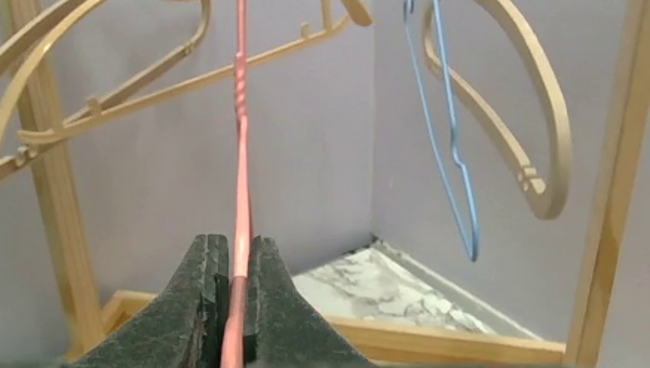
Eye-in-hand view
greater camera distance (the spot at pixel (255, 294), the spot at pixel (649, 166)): the spot at pixel (649, 166)
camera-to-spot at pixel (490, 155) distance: 83.9 centimeters
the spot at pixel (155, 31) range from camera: 75.4 centimeters
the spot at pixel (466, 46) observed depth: 81.9 centimeters
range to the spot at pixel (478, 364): 77.5 centimeters
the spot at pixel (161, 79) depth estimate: 77.7 centimeters
